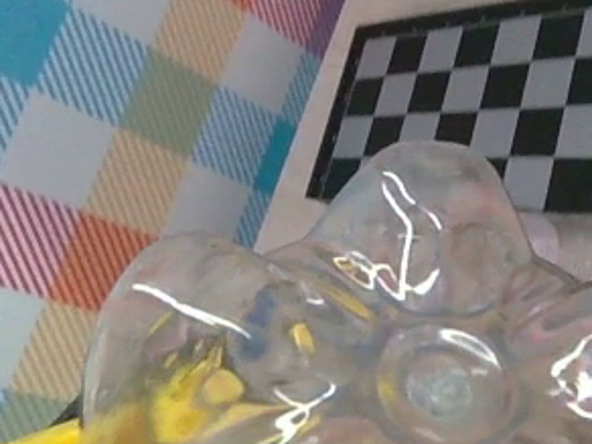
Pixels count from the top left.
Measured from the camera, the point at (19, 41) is 73 centimetres away.
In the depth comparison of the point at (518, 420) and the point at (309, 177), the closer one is the point at (518, 420).
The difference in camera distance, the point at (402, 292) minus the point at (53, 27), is -66 centimetres.
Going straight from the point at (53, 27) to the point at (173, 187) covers 20 centimetres.
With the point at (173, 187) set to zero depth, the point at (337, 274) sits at -76 centimetres.
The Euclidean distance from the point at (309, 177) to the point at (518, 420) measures 74 centimetres.
